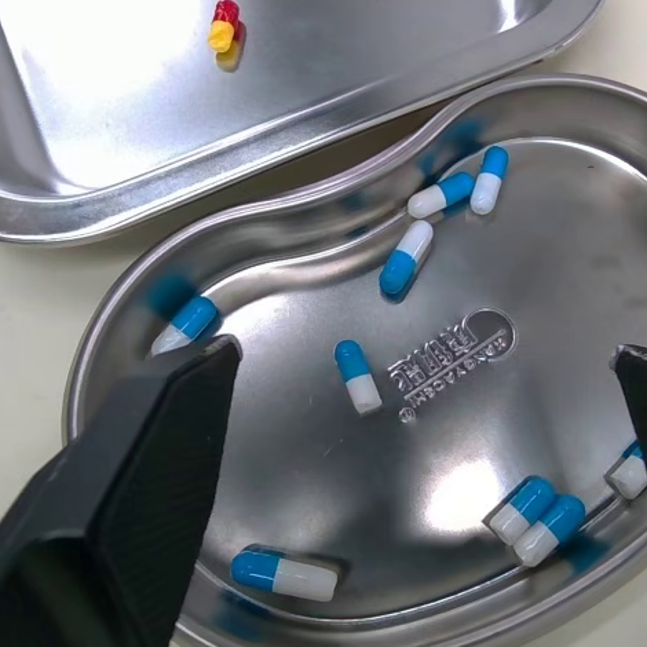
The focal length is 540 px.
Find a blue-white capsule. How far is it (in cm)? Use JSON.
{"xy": [494, 164], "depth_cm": 15.5}
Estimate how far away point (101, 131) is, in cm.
16.8
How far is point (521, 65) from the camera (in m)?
0.15
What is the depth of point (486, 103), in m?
0.14
